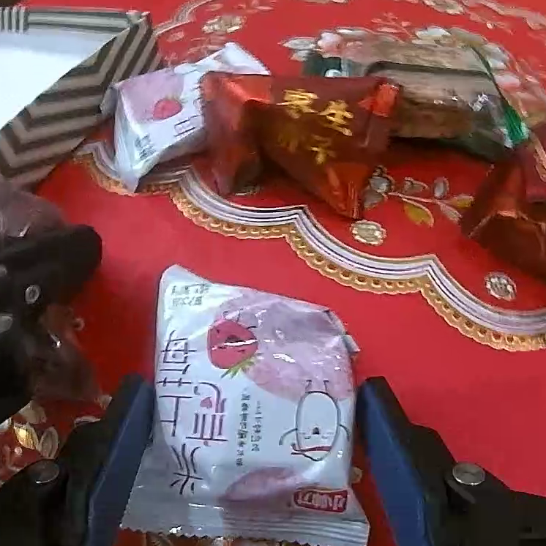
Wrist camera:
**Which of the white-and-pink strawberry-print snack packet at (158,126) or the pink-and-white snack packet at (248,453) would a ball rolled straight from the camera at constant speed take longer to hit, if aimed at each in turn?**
the white-and-pink strawberry-print snack packet

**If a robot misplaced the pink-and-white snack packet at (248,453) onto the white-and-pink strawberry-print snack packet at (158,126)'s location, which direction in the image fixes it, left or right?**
right

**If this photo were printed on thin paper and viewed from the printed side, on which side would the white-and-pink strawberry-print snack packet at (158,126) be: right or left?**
left

